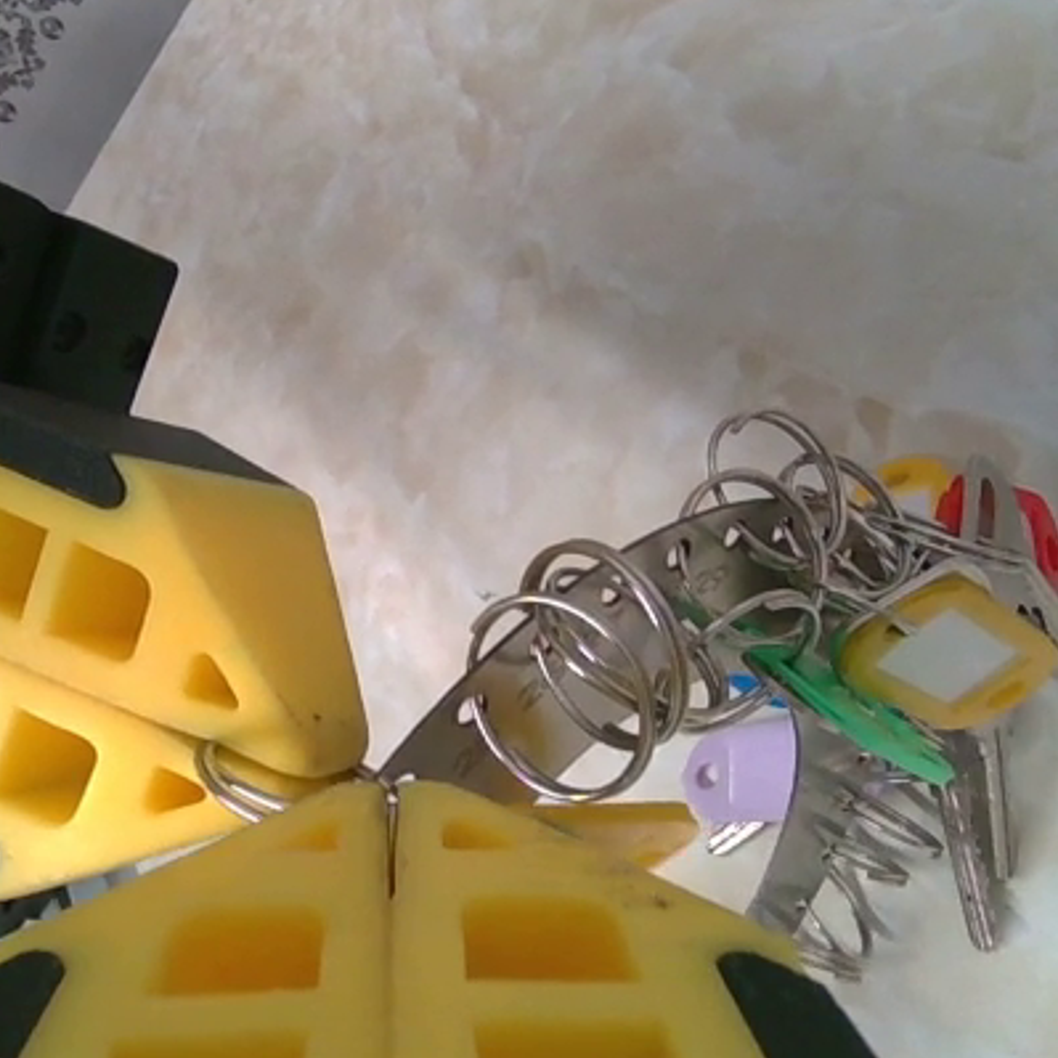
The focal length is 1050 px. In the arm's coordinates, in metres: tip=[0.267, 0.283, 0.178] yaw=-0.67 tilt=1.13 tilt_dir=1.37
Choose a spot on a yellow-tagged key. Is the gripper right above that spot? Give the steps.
Yellow-tagged key: at (947, 656)
Where the gripper would land: (983, 915)
Offset right in the picture ≈ 0.022 m (measured parallel to the ground, though from here the point appears left of the landing spot)
Offset up in the picture ≈ 0.033 m
Picture right, in the arm's axes = (cos(yaw), sin(yaw)) = (cos(-0.67), sin(-0.67)) = (0.784, -0.621)
Picture up, in the arm's axes = (-sin(yaw), cos(yaw)) = (0.621, 0.784)
Move = offset right · picture right + offset up · picture up = 0.022 · (0.784, -0.621) + 0.033 · (0.621, 0.784) = (0.038, 0.012) m
Goal = tip + move = (0.267, 0.283) + (0.038, 0.012) = (0.305, 0.295) m
Distance to move = √(0.038² + 0.012²) = 0.040 m
Lined up (within 0.02 m)? 0.040 ≥ 0.02, so no
